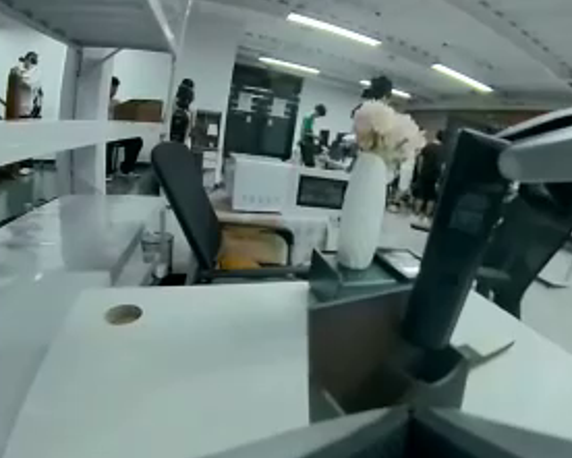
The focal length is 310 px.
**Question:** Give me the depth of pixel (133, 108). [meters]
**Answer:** 1.563 meters.

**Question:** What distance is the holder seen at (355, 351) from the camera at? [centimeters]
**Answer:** 24.9 centimeters.

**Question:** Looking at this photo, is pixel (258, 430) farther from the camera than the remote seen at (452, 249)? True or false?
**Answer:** True.

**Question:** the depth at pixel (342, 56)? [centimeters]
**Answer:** 508.4 centimeters.

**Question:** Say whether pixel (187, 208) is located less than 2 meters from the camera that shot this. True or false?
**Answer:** True.

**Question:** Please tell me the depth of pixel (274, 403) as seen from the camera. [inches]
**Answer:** 13.2 inches.

